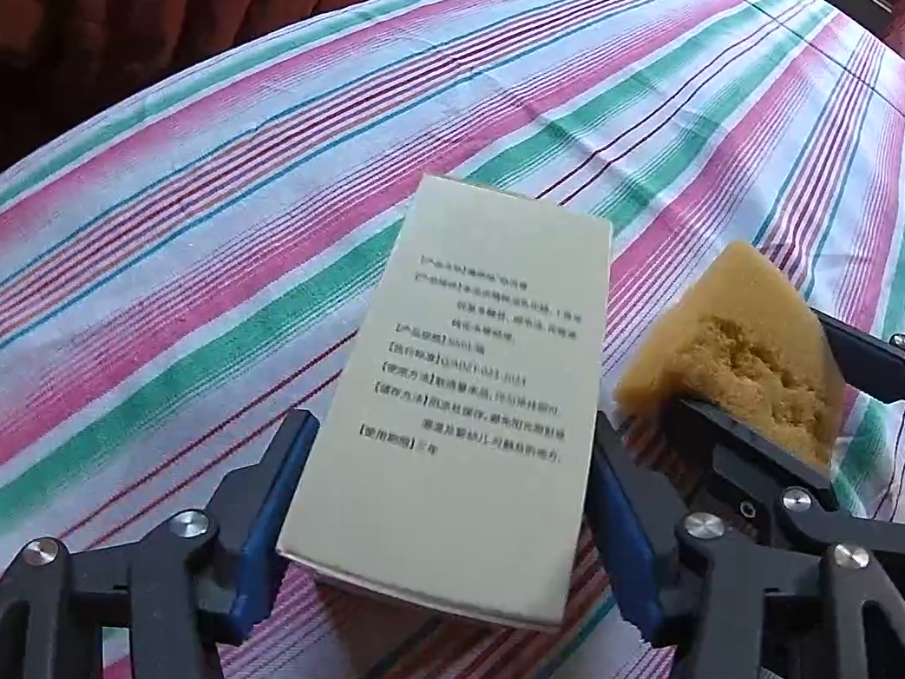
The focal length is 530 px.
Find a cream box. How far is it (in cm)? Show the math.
Pixel: (465, 410)
Endpoints: (343, 371), (594, 430)
Size in the image = sqrt((594 - 343)^2 + (430 - 371)^2) = 258 px
True size ≈ 4.9 cm
Distance = focal length * true size / size in the image = 530 * 4.9 / 258 = 10.1 cm
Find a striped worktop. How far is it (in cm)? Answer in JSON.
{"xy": [153, 279], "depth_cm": 16.3}
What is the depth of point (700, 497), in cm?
13.5
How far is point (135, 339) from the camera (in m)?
0.150
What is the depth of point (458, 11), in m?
0.285
